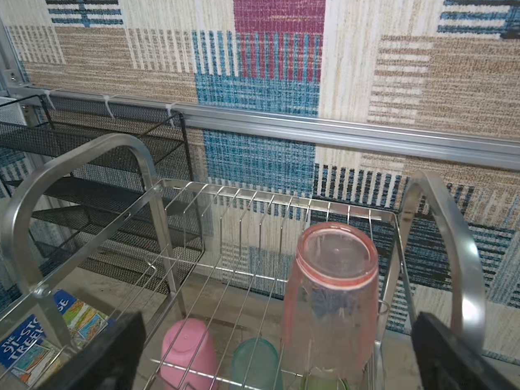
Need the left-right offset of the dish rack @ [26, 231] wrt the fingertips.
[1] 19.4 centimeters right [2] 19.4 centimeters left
2
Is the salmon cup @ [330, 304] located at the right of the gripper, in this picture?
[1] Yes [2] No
1
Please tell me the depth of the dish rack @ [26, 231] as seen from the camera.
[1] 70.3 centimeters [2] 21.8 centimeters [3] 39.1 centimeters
2
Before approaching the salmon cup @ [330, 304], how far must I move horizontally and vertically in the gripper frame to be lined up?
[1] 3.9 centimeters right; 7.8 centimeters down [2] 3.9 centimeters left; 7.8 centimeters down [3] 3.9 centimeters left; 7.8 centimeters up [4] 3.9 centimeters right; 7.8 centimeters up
1
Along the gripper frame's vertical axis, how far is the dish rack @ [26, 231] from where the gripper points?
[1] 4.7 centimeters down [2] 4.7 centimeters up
1
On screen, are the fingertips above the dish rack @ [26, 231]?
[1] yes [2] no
2
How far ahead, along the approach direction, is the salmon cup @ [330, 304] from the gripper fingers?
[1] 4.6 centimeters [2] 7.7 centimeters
2
